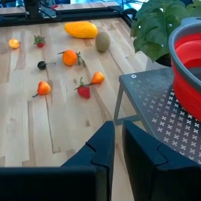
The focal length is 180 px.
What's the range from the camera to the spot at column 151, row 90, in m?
Its depth is about 0.295 m.
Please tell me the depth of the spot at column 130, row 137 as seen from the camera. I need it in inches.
Close to 3.3 in.
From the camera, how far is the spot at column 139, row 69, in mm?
About 554 mm.
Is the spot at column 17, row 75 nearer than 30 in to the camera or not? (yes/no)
Yes.
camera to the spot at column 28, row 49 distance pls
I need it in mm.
Looks like 596 mm.
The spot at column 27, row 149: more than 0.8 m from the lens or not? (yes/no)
No.
